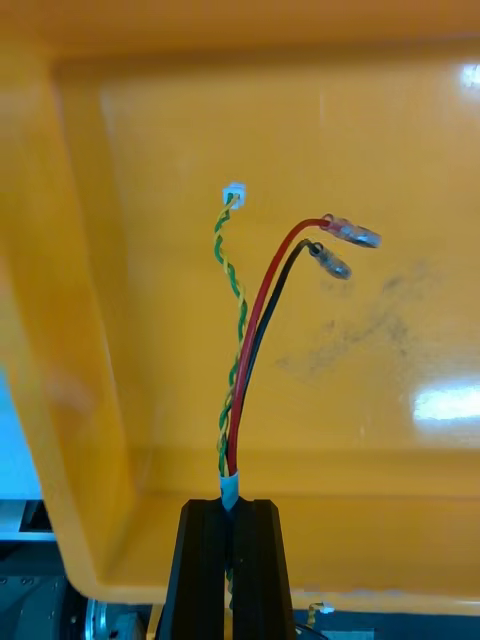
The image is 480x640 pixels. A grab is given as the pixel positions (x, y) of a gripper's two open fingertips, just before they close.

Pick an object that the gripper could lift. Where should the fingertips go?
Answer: [[221, 340], [270, 351]]

